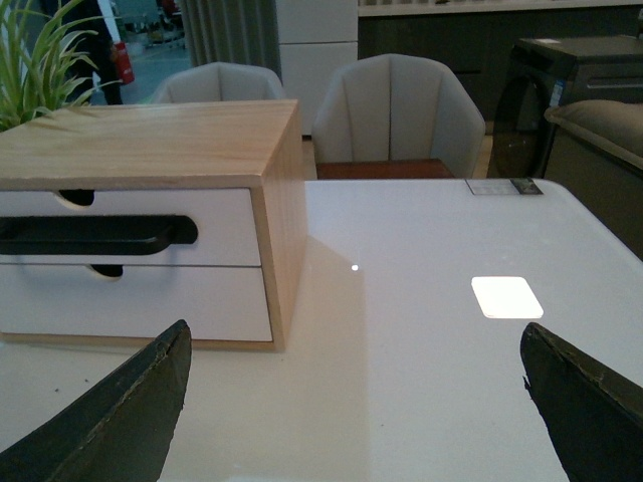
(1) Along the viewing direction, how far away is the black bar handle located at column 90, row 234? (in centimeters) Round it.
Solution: Somewhere near 35 cm.
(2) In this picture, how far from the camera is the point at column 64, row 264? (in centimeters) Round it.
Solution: 39 cm from the camera.
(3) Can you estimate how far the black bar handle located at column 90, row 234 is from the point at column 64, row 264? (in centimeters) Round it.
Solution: Estimated: 7 cm.
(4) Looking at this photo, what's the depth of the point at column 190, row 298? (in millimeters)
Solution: The depth is 407 mm.
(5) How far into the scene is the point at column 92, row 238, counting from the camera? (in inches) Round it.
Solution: It's roughly 14 in from the lens.
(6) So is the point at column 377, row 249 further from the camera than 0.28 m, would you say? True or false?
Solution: True
